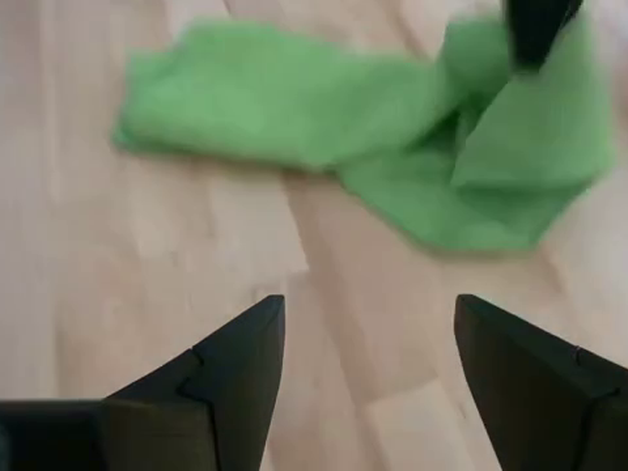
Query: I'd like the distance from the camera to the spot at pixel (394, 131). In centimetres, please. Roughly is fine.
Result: 28 cm
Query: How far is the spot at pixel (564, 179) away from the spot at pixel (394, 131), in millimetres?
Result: 107 mm
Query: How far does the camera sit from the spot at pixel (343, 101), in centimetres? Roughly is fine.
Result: 29 cm
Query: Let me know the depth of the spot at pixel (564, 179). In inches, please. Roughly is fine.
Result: 9 in
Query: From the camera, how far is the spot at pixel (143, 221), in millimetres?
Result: 263 mm
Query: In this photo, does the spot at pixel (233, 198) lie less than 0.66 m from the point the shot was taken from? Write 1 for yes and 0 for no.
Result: 1
